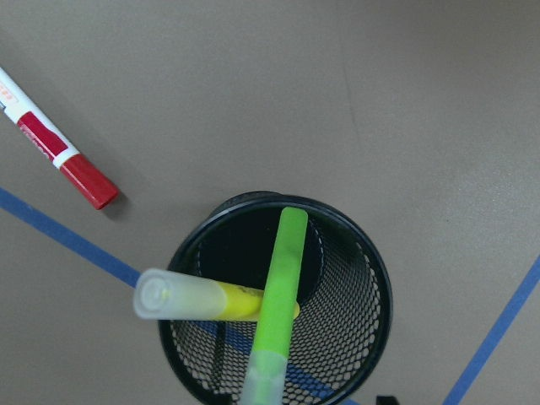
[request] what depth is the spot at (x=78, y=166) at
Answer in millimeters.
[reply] 219 mm
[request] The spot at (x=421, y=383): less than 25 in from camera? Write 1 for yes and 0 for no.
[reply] 1
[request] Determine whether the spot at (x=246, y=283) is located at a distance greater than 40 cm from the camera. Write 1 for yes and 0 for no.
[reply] 0
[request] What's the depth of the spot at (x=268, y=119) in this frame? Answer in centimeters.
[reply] 23.7 cm
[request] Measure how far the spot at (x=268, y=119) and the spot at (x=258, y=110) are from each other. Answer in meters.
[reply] 0.008 m
